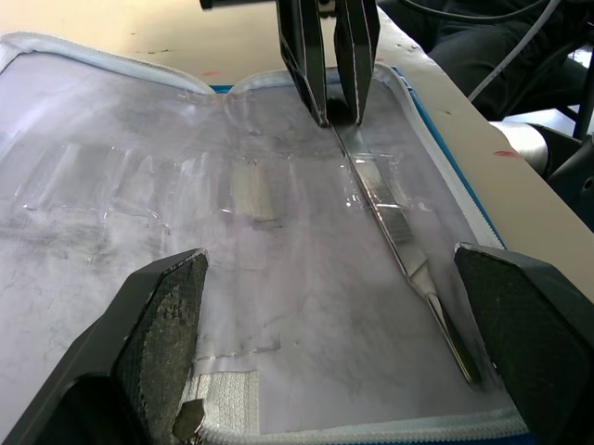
Operator: Give the depth of the spot at (198,349) relative to the camera. Use centimetres.
Robot: approx. 8.4 centimetres
Operator: Find the depth of the spot at (35,98). Use centimetres.
Robot: approx. 14.5 centimetres
Operator: What's the range from the camera to the spot at (460,431), in centimetres?
Robot: approx. 7.1 centimetres
